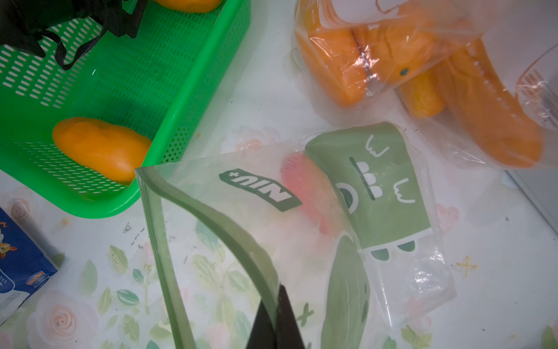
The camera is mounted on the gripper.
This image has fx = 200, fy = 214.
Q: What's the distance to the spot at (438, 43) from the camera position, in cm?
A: 18.0 cm
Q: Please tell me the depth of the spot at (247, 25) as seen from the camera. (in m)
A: 0.290 m
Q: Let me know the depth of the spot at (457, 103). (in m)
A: 0.205 m
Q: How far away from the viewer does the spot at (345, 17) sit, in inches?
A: 6.3 in
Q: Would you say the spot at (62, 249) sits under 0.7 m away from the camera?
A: Yep
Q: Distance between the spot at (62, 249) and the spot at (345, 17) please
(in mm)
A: 454 mm
